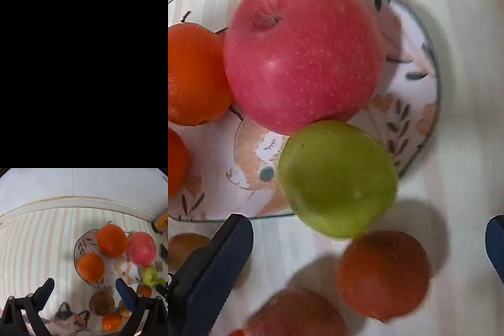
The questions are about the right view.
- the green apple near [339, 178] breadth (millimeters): 55
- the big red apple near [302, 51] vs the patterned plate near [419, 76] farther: patterned plate
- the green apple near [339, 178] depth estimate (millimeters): 129
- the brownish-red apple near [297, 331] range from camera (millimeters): 145
